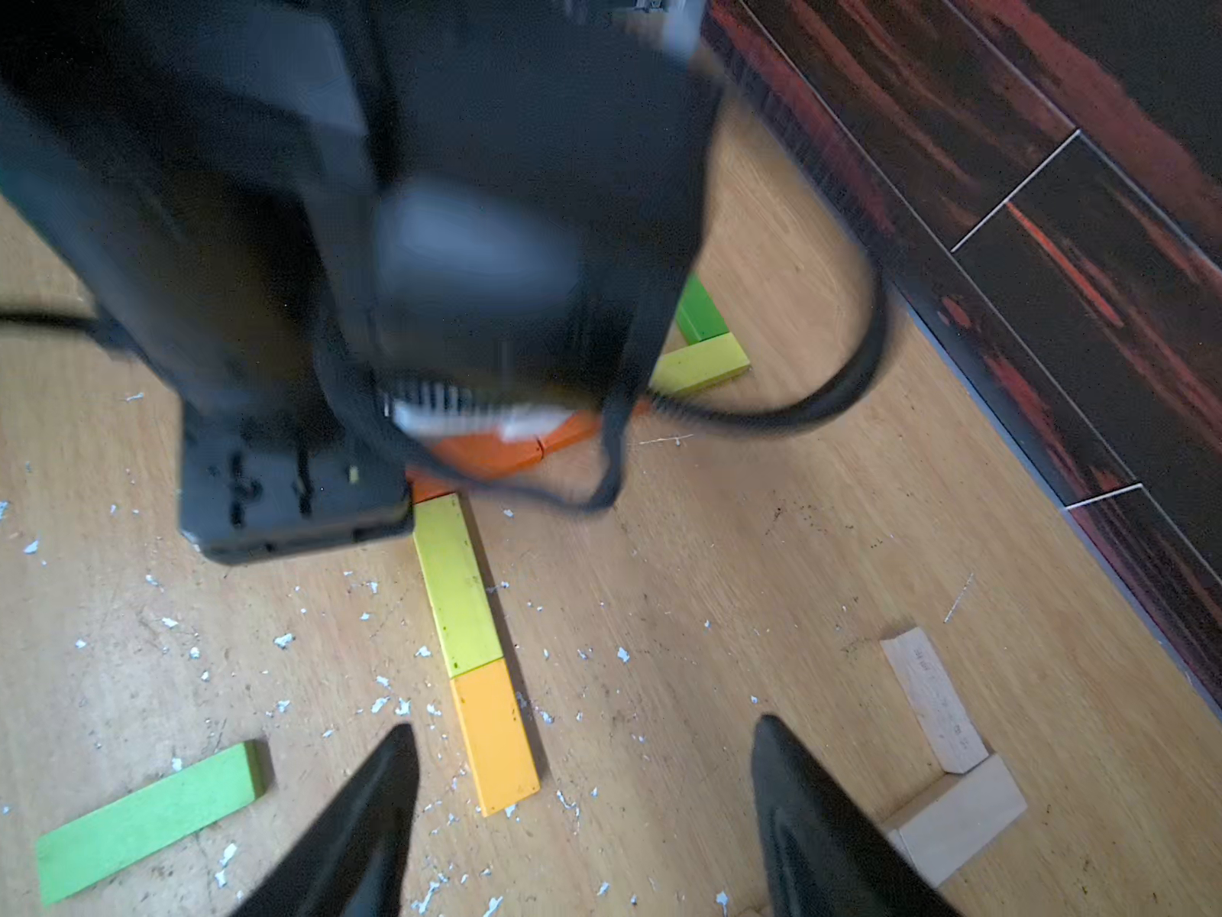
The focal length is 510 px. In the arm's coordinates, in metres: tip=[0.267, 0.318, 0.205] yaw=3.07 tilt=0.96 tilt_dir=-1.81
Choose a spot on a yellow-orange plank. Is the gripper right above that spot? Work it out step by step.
Yellow-orange plank: at (495, 746)
Going straight down, the gripper lands at: (487, 742)
Gap right in the image ≈ 0.004 m
Gap up in the image ≈ -0.001 m
Image right, in the arm's axes = (cos(yaw), sin(yaw)) = (cos(3.07), sin(3.07)) = (-0.997, 0.072)
Image up, in the arm's axes = (-sin(yaw), cos(yaw)) = (-0.072, -0.997)
Move = gap right * image right + gap up * image up = 0.004 * (-0.997, 0.072) + (-0.001) * (-0.072, -0.997) = (-0.004, 0.001) m
Goal = tip + move = (0.267, 0.318) + (-0.004, 0.001) = (0.263, 0.319) m
Distance to move = sqrt((-0.004)^2 + 0.001^2) = 0.004 m
Lined up (within 0.02 m)? 0.004 < 0.02, so yes
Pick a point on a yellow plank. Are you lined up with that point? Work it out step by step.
Yellow plank: at (459, 587)
Going straight down, the gripper lands at: (487, 742)
Gap right in the image ≈ -0.020 m
Gap up in the image ≈ 0.070 m
Image right, in the arm's axes = (cos(yaw), sin(yaw)) = (cos(3.07), sin(3.07)) = (-0.997, 0.072)
Image up, in the arm's axes = (-sin(yaw), cos(yaw)) = (-0.072, -0.997)
Move = gap right * image right + gap up * image up = -0.020 * (-0.997, 0.072) + 0.070 * (-0.072, -0.997) = (0.015, -0.071) m
Goal = tip + move = (0.267, 0.318) + (0.015, -0.071) = (0.282, 0.247) m
Distance to move = sqrt(0.015^2 + (-0.071)^2) = 0.073 m
Lined up (within 0.02 m)? 0.073 >= 0.02, so no
